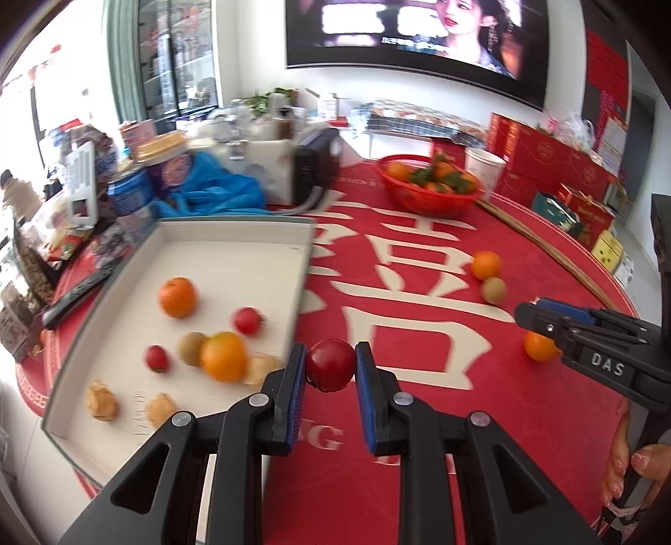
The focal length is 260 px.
Ranking the white tray at column 218, row 260 and the spot at column 360, row 207 by depth, the farther comes out as the spot at column 360, row 207.
The picture puts the small red tomato at column 330, row 366 at a depth of 106 mm.
From the camera's viewpoint, the farther of the spot at column 457, row 160 and the spot at column 168, row 459 is the spot at column 457, row 160.
The spot at column 235, row 296 sits 228 mm from the camera.
